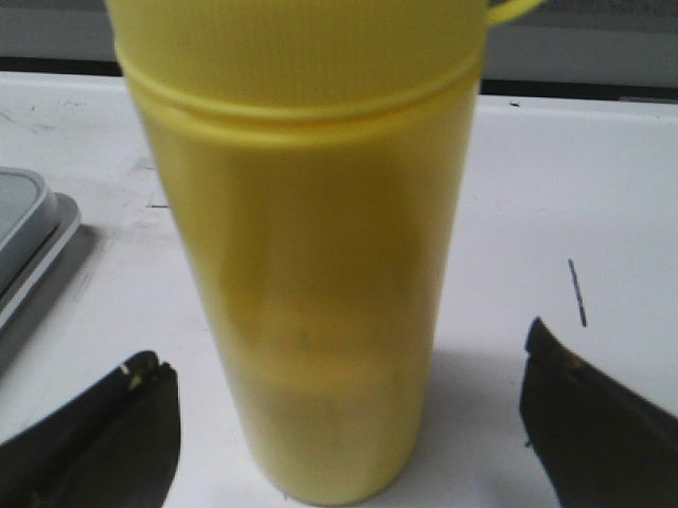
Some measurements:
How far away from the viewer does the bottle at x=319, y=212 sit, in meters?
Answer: Around 0.086m.
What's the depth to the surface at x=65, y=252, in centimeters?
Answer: 26.0cm, roughly.
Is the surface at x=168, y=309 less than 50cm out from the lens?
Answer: yes
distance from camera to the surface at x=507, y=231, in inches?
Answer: Somewhere near 10.3in.
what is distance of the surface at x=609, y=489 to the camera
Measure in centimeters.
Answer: Close to 8.2cm.
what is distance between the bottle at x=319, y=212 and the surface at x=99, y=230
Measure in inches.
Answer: Roughly 8.6in in a straight line.
